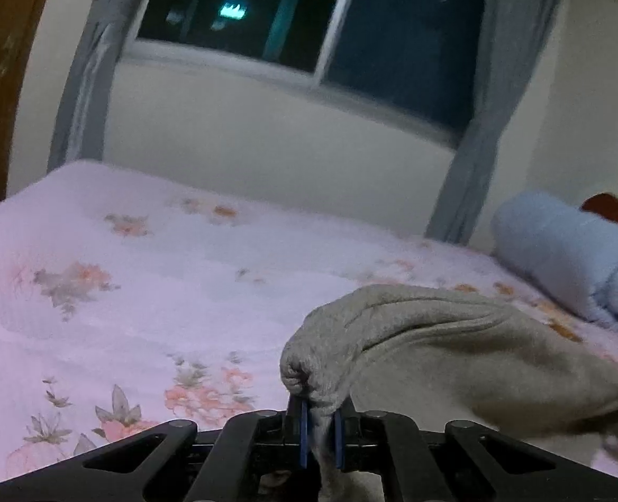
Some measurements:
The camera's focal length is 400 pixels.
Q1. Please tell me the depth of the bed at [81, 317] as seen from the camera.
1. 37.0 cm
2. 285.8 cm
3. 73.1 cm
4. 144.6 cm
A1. 1

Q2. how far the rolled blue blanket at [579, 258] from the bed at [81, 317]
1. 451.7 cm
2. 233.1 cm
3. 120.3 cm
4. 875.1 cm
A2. 3

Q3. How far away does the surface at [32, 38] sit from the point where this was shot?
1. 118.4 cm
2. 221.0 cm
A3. 1

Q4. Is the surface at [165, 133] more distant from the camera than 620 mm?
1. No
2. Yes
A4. 2

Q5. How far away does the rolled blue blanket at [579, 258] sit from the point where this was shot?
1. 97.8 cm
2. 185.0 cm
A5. 1

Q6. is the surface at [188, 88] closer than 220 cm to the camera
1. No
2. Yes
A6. 2

